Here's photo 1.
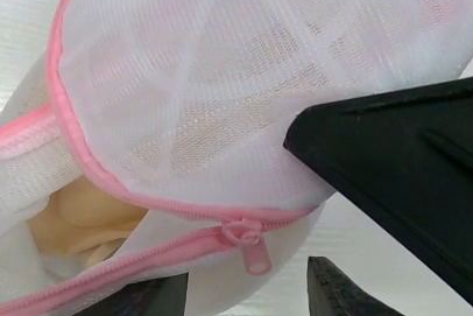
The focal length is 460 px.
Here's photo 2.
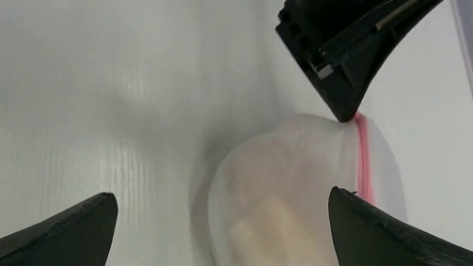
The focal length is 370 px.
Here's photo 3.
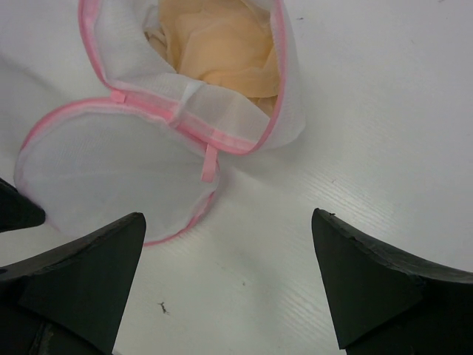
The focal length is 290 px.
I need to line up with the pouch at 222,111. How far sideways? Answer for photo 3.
0.7 cm left

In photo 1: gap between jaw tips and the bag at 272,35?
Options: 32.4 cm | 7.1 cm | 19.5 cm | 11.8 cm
7.1 cm

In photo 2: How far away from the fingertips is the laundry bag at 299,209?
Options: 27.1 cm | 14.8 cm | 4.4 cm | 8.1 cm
14.8 cm

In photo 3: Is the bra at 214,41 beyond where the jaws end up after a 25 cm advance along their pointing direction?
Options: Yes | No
No

